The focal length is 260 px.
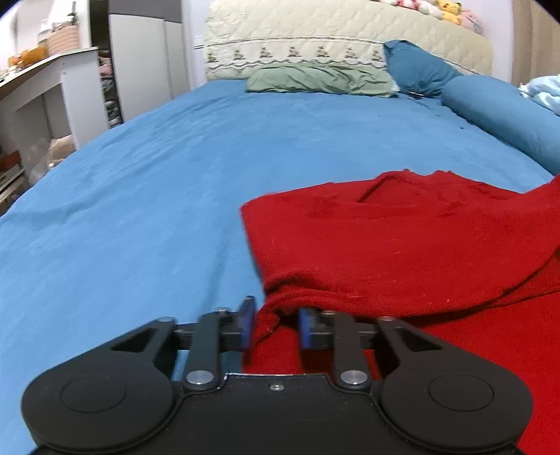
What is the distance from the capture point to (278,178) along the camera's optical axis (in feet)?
0.975

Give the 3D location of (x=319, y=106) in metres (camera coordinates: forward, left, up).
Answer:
(0.643, -0.114, 0.374)

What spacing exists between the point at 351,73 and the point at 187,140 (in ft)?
2.683

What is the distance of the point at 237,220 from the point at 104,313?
0.141 meters

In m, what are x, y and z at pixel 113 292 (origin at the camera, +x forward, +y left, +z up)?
(0.165, 0.127, -0.039)

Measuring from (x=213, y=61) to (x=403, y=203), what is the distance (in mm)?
1397

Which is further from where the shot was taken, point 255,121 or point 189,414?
point 255,121

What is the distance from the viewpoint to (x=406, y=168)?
0.993ft

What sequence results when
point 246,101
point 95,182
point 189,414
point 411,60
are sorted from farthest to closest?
point 411,60 > point 246,101 > point 95,182 > point 189,414

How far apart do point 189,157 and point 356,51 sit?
1.229 m

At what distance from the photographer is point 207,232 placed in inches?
8.65

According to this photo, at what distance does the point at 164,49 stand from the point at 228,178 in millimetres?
1222

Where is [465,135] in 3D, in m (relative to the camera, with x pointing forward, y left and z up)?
(0.516, -0.502, 0.285)

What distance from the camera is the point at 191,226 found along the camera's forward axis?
8.97 inches

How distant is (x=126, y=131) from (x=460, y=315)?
0.664m

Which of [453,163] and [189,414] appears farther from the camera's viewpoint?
[453,163]

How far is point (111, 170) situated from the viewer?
331mm

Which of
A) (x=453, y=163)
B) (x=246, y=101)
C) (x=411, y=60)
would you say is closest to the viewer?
(x=453, y=163)

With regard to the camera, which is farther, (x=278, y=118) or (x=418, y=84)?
(x=418, y=84)

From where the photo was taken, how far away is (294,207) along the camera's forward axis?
220mm

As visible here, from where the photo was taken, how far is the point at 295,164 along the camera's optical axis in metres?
0.329

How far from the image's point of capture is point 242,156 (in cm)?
35.3

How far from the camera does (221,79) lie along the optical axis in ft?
3.917
